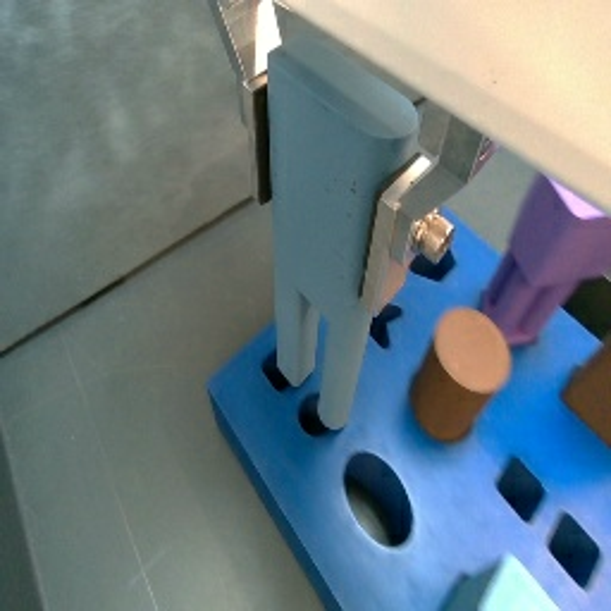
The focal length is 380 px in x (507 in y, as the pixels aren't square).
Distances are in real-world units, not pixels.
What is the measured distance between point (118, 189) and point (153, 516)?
0.209 m

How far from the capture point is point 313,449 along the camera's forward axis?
22.3 cm

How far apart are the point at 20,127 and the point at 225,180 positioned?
0.550ft

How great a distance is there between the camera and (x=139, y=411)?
0.929ft

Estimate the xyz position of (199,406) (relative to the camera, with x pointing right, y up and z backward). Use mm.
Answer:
(-76, -57, -287)

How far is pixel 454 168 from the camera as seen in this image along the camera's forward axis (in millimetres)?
96

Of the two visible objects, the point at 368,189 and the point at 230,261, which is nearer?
the point at 368,189

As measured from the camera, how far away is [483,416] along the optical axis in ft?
0.778

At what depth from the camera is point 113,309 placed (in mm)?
325

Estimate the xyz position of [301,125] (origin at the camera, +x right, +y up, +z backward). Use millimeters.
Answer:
(1, 46, -125)

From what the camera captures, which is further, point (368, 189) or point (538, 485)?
point (538, 485)

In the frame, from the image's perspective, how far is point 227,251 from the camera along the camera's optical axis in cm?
36.0

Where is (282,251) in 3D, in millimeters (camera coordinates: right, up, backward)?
(-7, 19, -173)

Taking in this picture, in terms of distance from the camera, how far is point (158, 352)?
307 millimetres

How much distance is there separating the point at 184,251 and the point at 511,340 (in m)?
0.281

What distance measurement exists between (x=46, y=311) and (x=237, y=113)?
0.720 ft

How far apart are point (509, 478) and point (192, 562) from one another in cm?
20.6

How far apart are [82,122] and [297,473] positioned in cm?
27.8

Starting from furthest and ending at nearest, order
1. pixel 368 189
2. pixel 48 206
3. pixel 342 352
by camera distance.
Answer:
1. pixel 48 206
2. pixel 342 352
3. pixel 368 189

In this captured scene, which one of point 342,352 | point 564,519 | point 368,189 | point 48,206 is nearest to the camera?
point 368,189

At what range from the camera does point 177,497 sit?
0.256 metres

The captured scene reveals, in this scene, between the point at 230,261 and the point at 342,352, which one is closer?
the point at 342,352

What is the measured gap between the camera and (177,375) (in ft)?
0.978
